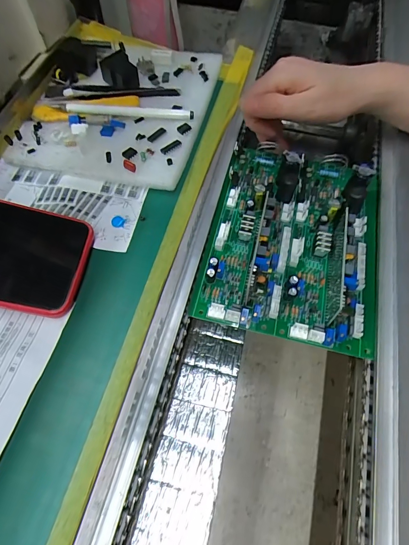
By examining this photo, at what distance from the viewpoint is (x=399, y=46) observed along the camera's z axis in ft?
1.727

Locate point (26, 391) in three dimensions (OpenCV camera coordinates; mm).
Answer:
(-112, 75, 210)

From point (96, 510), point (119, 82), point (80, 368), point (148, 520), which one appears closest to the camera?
point (96, 510)

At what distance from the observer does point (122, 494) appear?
190mm

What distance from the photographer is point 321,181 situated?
0.985 feet

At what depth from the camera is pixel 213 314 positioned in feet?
0.792

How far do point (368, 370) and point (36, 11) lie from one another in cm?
53.4

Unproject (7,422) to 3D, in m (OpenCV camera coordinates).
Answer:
(-0.119, 0.091, 0.201)

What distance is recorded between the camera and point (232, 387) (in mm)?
315

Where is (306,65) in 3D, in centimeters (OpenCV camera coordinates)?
(8.3, -16.9, 27.0)

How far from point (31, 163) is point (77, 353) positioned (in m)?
0.179

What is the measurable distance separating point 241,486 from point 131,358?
16.7cm

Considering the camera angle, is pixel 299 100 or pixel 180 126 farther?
pixel 180 126

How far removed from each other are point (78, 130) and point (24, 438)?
9.76 inches

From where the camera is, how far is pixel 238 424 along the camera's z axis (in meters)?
0.311

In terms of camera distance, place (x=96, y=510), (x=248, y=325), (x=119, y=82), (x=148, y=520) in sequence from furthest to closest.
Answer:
(x=119, y=82)
(x=148, y=520)
(x=248, y=325)
(x=96, y=510)

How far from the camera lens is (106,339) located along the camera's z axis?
0.742 ft

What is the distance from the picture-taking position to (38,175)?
0.958ft

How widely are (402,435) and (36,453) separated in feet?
0.717

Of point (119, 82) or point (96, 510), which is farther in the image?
point (119, 82)

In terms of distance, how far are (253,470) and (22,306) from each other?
23.4 cm

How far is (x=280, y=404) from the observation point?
31.6cm

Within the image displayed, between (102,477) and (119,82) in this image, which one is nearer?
(102,477)
